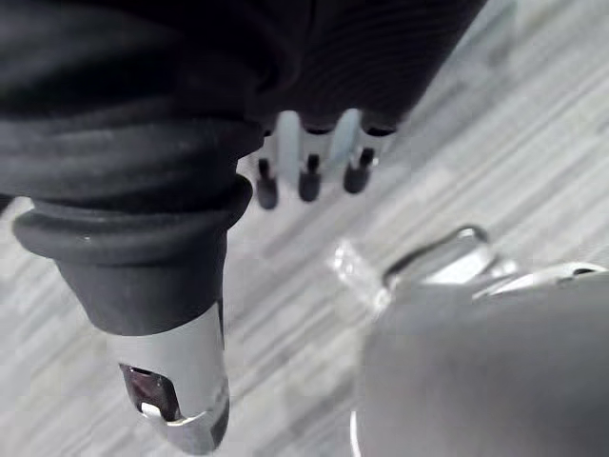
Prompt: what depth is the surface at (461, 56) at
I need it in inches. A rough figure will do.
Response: 23in

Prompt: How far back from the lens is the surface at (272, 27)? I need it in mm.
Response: 44mm

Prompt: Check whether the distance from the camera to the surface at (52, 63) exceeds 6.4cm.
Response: no

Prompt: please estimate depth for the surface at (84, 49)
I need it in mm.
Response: 33mm

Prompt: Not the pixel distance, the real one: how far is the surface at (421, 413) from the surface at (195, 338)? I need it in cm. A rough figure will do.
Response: 12cm

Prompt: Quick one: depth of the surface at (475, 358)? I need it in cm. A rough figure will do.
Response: 17cm

